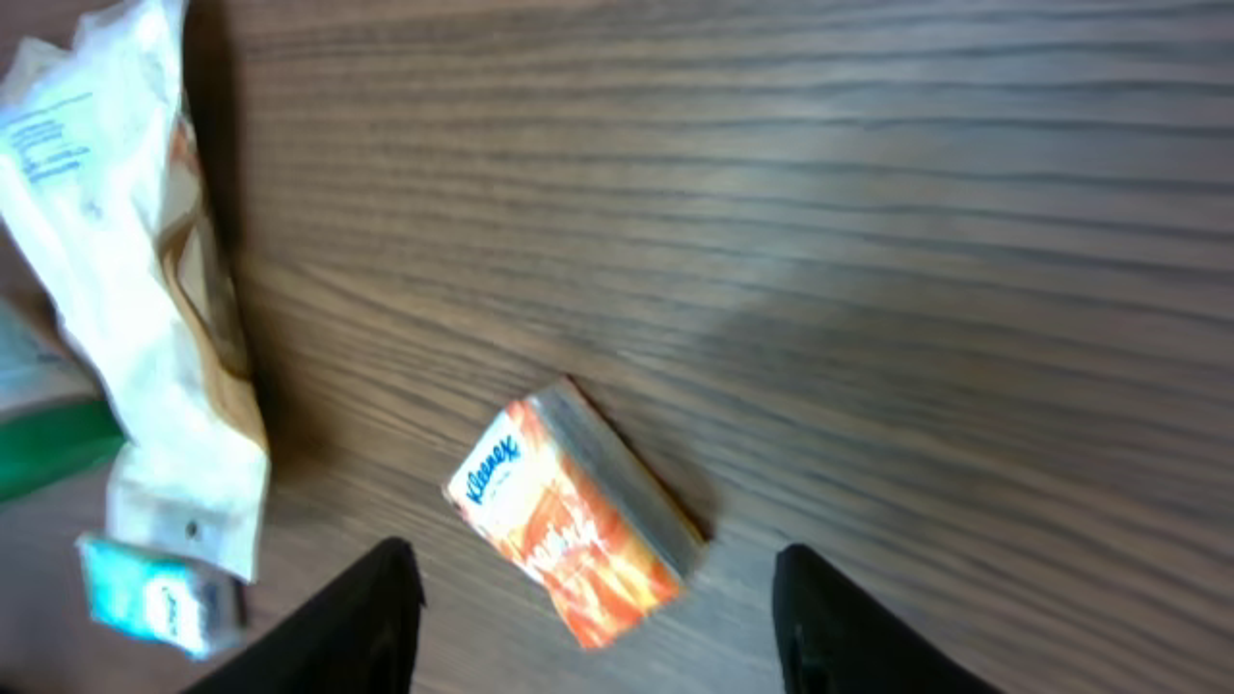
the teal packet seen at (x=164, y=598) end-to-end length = 80 millimeters
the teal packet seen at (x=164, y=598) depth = 285 millimeters
